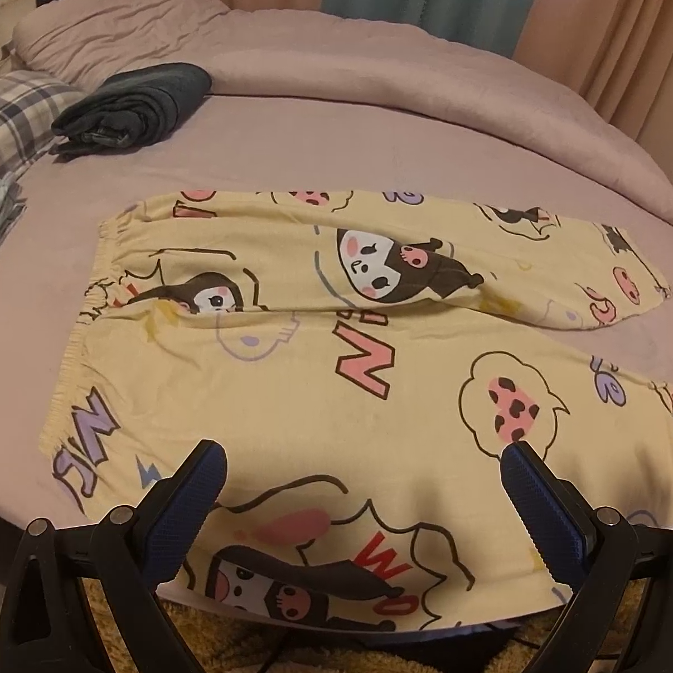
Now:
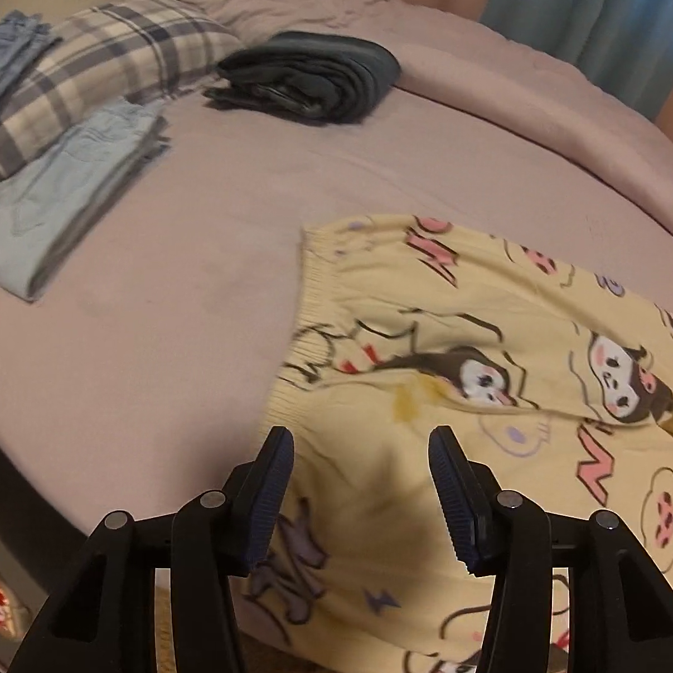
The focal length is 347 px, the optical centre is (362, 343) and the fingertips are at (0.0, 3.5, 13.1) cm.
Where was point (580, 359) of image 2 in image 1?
[327, 256]
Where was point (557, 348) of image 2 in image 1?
[299, 253]
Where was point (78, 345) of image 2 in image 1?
out of view
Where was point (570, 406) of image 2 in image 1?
[312, 301]
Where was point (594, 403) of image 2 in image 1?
[346, 293]
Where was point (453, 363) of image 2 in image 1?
[189, 290]
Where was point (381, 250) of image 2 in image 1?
[152, 223]
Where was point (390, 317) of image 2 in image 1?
[143, 262]
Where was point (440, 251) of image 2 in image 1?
[201, 214]
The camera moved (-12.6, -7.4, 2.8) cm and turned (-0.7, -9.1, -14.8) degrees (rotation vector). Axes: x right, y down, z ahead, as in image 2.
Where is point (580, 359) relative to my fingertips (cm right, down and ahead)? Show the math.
In image 1: (327, 256)
Lens distortion: too large to triangulate
Depth ≈ 20.9 cm
Right of the camera ≈ 15.3 cm
Down from the camera ≈ 1.1 cm
From the fingertips = (right, down, depth) - fingertips = (15.3, 1.1, 20.9) - (0.0, 3.5, 13.1) = (15.3, -2.4, 7.8) cm
Between the fingers? no
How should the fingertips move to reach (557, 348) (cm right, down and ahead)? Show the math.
In image 1: (299, 253)
Lens distortion: too large to triangulate
Depth ≈ 21.5 cm
Right of the camera ≈ 13.6 cm
Down from the camera ≈ 0.3 cm
From the fingertips = (right, down, depth) - fingertips = (13.6, 0.3, 21.5) - (0.0, 3.5, 13.1) = (13.6, -3.2, 8.4) cm
Between the fingers? no
